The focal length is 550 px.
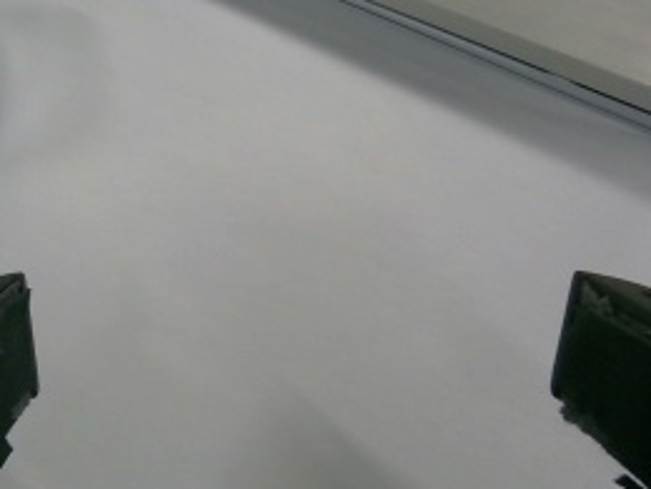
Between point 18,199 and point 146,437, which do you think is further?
point 18,199

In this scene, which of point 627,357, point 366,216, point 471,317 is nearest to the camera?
point 627,357

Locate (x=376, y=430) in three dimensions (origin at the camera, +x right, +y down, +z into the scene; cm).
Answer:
(1.3, 4.9, 14.4)

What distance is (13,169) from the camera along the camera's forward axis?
191 mm

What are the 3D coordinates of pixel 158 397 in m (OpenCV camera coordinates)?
(-0.045, 0.042, 0.142)

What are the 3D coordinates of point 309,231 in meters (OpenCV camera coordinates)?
(-0.006, -0.004, 0.187)

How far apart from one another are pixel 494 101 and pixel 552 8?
64 mm

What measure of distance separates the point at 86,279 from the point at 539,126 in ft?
0.61

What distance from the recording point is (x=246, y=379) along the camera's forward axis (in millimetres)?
149

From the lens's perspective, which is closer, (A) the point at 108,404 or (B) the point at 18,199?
(A) the point at 108,404

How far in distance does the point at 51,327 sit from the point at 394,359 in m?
0.10

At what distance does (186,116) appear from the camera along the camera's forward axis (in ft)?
0.73

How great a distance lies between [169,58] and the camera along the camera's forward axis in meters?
0.25

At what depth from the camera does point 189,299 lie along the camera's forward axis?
0.537 ft

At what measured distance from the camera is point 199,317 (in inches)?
6.31

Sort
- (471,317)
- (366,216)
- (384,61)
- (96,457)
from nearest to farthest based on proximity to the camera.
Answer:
(96,457)
(471,317)
(366,216)
(384,61)

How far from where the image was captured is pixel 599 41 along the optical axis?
0.26 metres

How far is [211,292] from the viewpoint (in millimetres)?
167

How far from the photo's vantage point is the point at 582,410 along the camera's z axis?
90 millimetres

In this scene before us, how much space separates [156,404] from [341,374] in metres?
0.05

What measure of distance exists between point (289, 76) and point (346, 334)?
0.13 m
